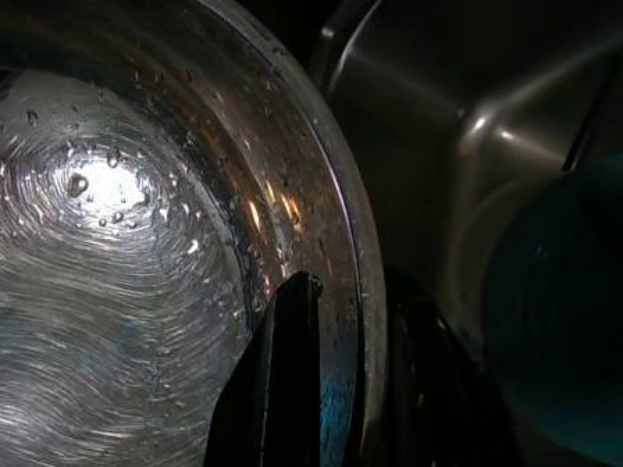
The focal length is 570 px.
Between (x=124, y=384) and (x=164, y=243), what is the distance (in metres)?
0.035

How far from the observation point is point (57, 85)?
0.442 ft

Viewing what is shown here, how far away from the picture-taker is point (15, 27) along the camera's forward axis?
12.3 centimetres

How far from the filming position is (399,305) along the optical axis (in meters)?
0.084

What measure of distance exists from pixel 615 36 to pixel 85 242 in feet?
1.490

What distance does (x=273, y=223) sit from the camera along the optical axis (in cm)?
12.7

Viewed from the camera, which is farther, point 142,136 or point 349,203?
point 142,136

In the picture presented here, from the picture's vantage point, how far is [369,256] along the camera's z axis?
9.5 centimetres

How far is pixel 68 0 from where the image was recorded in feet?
0.371

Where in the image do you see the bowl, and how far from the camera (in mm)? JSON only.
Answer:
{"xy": [61, 280], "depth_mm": 136}

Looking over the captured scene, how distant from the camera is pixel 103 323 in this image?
0.136 m

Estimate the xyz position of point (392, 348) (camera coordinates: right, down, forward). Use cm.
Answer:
(1.2, 1.7, 8.3)

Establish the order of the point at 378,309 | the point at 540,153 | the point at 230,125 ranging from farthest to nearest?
the point at 540,153 > the point at 230,125 > the point at 378,309

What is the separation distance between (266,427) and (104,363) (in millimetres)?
76

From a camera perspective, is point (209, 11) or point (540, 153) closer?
point (209, 11)

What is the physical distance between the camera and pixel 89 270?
13.6 cm

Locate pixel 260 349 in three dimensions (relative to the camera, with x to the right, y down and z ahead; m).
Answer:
(-0.008, 0.018, 0.086)

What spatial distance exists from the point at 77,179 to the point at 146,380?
2.03 inches
